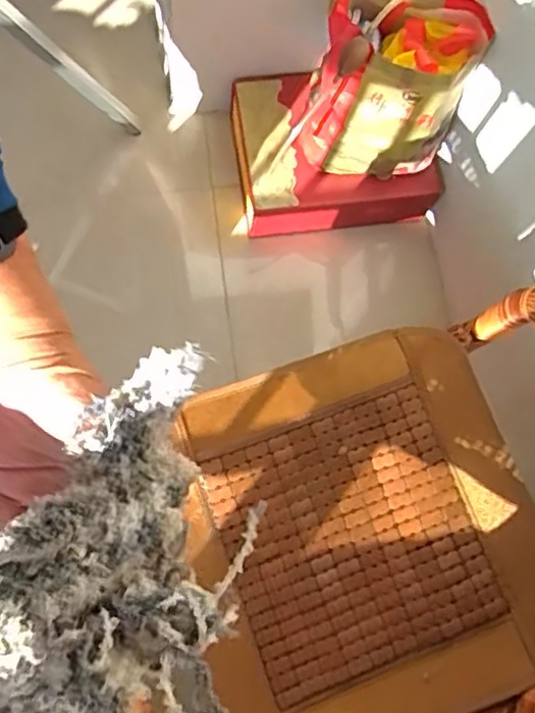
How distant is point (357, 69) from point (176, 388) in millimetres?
793

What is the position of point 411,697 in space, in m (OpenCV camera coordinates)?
(0.158, 0.374, 0.814)

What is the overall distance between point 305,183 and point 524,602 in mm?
752

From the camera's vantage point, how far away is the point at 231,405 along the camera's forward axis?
831 mm

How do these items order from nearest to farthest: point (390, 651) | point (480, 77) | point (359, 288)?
point (390, 651)
point (480, 77)
point (359, 288)

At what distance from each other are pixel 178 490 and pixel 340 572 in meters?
0.509

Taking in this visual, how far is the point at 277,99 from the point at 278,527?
2.605 ft

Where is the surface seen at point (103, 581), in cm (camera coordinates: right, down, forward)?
(-8.4, 11.2, 35.6)

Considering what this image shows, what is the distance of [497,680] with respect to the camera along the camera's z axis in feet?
2.681

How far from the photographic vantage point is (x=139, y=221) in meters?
1.401

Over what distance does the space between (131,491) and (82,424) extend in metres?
0.047

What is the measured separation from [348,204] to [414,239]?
222mm

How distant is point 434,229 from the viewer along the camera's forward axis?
135.1 cm

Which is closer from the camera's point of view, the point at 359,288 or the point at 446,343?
the point at 446,343

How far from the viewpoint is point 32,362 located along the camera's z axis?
0.391 m

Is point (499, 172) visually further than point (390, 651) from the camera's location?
Yes

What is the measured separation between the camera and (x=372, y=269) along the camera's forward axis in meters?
1.580

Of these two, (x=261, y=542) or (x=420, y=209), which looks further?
(x=420, y=209)

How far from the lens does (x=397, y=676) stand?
2.692 ft

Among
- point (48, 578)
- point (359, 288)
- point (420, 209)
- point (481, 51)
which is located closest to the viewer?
point (48, 578)

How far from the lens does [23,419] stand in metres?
0.397

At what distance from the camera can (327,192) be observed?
4.048ft

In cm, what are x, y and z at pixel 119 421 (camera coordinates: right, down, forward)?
(-8.2, 3.4, 37.9)
